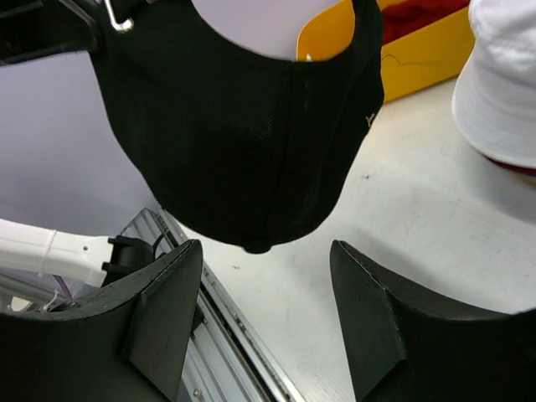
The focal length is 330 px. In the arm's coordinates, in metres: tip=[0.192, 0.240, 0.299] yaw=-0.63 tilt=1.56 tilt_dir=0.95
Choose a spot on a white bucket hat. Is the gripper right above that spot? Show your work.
White bucket hat: pixel (494, 100)
Going straight down, the gripper lands at: (412, 370)
Gap right in the image ~ 0.158 m
Gap up in the image ~ 0.188 m
Image right, in the arm's axes = (cos(yaw), sin(yaw)) = (cos(-0.63), sin(-0.63)) = (0.808, -0.589)
Image up, in the arm's axes = (-sin(yaw), cos(yaw)) = (0.589, 0.808)
Move = gap right * image right + gap up * image up = 0.158 * (0.808, -0.589) + 0.188 * (0.589, 0.808) = (0.238, 0.059) m
Goal = tip + move = (0.192, 0.240) + (0.238, 0.059) = (0.430, 0.299) m
Distance to move = sqrt(0.238**2 + 0.059**2) = 0.245 m
Lined up (within 0.02 m)? 0.245 >= 0.02, so no
